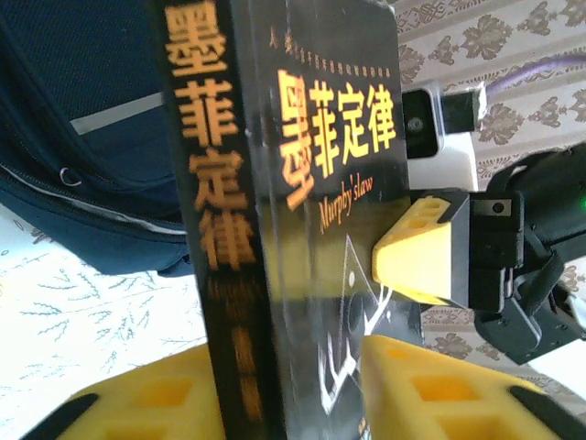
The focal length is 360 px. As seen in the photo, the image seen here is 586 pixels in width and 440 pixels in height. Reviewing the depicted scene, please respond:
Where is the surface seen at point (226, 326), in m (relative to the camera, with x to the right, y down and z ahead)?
(-0.012, 0.018, 0.062)

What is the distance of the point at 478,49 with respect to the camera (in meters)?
0.58

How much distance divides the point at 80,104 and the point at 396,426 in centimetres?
24.4

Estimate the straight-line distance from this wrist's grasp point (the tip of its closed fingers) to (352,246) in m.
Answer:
0.04

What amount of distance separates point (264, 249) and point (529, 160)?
26.4 cm

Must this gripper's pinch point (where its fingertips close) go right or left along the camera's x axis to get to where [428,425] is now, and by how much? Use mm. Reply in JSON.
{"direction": "right", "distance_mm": 19}

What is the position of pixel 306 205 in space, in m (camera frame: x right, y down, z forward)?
(0.002, -0.003, 0.080)

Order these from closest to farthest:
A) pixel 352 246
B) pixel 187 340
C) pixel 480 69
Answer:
pixel 352 246 < pixel 187 340 < pixel 480 69

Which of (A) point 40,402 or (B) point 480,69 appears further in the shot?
(B) point 480,69

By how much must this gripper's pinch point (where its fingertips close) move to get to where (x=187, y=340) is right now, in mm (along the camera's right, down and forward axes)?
(-106, 80, 246)

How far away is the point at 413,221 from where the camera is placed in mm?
165

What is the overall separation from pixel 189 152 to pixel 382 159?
0.11m

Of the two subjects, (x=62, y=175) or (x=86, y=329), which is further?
(x=86, y=329)

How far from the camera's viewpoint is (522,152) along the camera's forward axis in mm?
587

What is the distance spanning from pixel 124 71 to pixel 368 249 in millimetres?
219

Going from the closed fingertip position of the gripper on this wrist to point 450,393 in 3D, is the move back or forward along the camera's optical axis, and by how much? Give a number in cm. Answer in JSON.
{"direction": "back", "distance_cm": 2.5}

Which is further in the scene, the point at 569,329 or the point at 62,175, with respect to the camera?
the point at 569,329

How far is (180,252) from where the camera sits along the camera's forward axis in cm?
27.5

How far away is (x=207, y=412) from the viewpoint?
0.06 metres

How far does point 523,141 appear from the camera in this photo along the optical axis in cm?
58.3

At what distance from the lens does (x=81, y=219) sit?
0.727ft

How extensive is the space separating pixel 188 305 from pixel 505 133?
56.6cm

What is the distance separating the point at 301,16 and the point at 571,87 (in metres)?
0.64

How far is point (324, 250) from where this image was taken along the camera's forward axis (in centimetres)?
9.3

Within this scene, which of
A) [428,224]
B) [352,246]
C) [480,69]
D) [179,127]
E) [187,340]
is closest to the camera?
[179,127]

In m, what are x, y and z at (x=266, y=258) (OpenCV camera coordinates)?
(-0.005, 0.006, 0.060)

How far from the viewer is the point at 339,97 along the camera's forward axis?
0.10 meters
